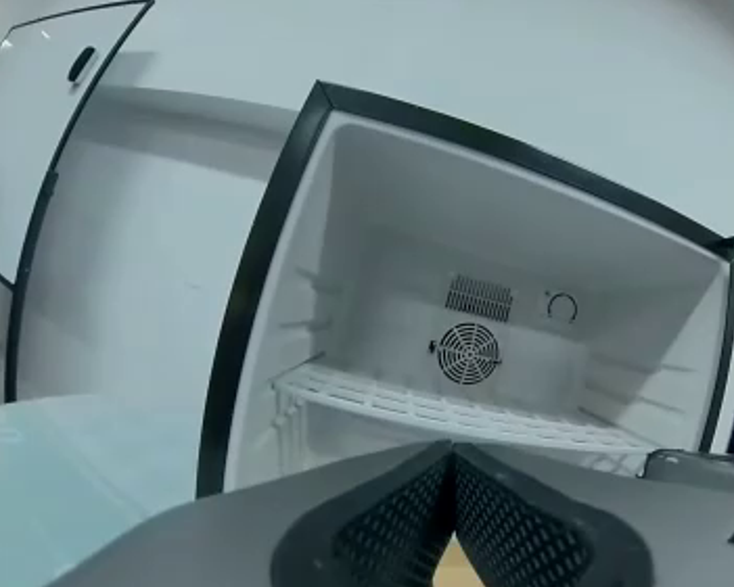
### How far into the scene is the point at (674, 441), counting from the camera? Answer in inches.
7 in

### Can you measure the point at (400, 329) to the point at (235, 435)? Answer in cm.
24 cm

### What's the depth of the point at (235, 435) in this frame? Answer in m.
0.21 m

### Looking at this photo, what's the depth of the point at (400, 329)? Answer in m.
0.40 m

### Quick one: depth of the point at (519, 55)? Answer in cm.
71 cm

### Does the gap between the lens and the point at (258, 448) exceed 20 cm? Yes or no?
yes

